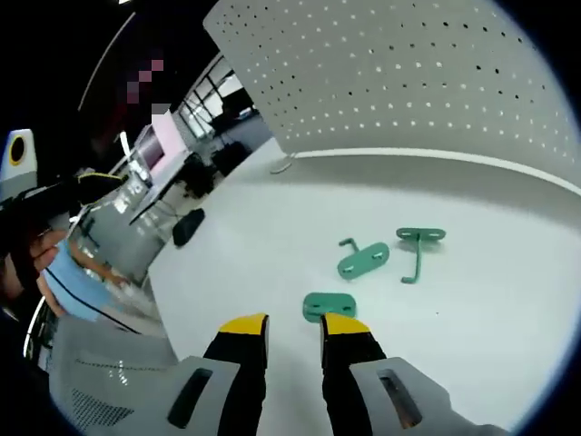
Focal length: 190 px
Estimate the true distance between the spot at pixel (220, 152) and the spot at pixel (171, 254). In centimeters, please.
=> 246.0 centimeters
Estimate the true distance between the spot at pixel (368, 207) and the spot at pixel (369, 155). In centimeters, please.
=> 11.5 centimeters
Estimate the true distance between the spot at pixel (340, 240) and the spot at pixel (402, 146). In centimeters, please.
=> 16.8 centimeters
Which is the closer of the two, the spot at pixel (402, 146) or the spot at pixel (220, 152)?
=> The spot at pixel (402, 146)
